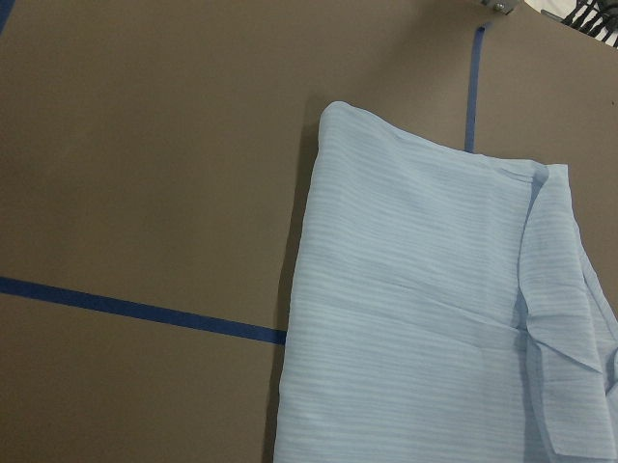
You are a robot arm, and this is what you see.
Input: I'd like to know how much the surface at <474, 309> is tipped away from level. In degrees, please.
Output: 1
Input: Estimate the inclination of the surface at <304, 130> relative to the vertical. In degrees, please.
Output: 90
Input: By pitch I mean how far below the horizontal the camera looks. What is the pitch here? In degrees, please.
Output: 67
